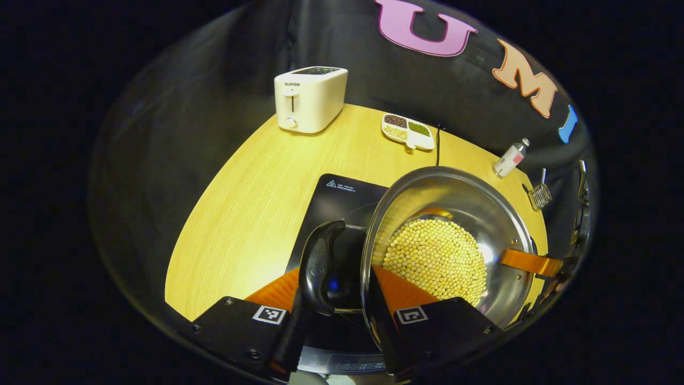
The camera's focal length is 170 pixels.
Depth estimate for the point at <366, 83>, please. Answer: 18.7in from the camera.
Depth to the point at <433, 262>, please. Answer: Its depth is about 6.8in.
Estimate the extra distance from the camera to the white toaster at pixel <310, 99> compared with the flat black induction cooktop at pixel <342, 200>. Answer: 2.4in.
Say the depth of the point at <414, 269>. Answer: Somewhere near 6.6in.
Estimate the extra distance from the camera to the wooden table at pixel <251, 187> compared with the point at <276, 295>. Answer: The wooden table at pixel <251, 187> sits 7.5in further back.
